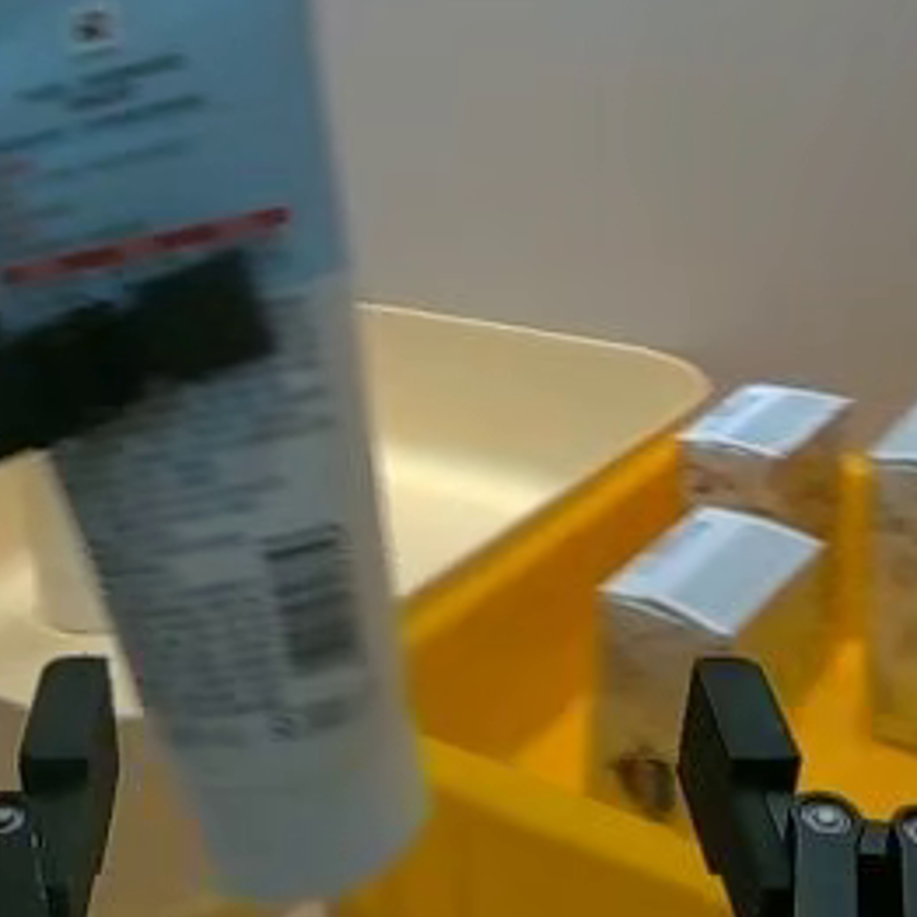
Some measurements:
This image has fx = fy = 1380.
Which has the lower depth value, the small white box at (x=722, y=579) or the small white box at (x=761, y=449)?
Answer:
The small white box at (x=722, y=579)
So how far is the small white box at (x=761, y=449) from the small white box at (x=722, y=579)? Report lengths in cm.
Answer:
9.2 centimeters
